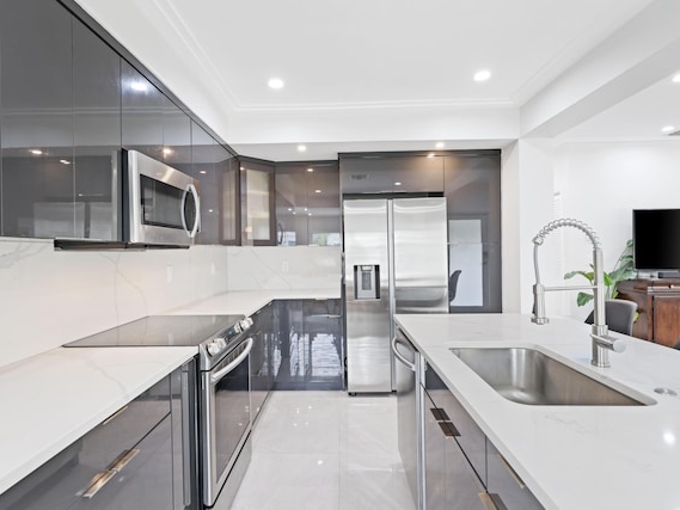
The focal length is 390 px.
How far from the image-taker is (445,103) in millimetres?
3286

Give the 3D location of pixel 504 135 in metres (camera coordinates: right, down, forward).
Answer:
(1.39, -1.01, 3.39)

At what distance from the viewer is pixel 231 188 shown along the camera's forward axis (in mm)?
3457

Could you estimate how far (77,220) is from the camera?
4.35ft

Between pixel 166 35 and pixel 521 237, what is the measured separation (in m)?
3.00

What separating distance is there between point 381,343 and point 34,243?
9.05 ft

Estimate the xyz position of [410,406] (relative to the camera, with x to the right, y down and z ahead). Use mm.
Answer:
(350, 757, 1978)

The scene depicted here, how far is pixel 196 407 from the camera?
65.9 inches

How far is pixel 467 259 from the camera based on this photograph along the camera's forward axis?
146 inches

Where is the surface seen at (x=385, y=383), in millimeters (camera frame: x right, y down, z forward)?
(410, 1174, 3601)

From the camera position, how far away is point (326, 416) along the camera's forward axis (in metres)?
3.13

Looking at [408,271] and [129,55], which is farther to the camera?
[408,271]

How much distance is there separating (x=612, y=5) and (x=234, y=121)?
2.64 m

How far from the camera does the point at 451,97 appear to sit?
3216 millimetres

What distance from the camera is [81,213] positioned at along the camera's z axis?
4.45 ft

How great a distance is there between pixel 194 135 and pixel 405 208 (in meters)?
1.87

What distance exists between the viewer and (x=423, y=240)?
3.57 metres

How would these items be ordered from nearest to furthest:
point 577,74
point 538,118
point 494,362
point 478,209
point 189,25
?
1. point 494,362
2. point 189,25
3. point 577,74
4. point 538,118
5. point 478,209

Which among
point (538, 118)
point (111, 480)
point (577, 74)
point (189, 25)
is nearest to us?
point (111, 480)

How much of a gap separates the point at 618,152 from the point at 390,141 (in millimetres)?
3066

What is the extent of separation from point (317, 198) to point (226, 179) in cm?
96

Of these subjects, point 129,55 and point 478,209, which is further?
point 478,209
